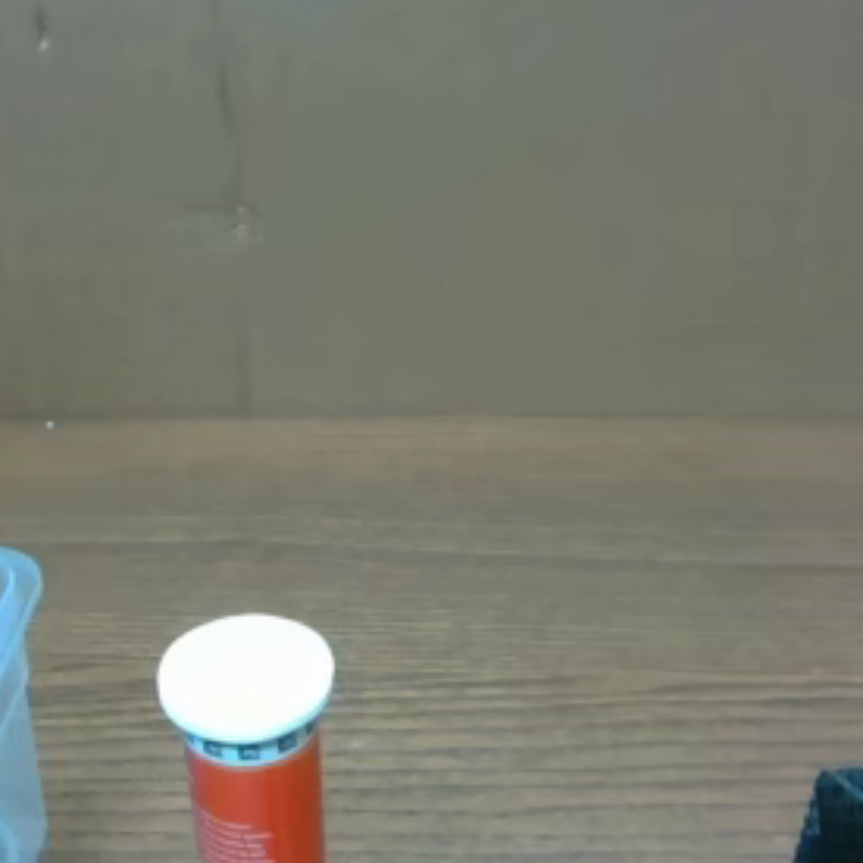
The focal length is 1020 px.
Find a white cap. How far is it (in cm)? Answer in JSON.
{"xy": [245, 673], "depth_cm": 19.7}
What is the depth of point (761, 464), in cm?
55.4
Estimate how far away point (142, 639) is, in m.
0.437
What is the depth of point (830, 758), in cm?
35.4
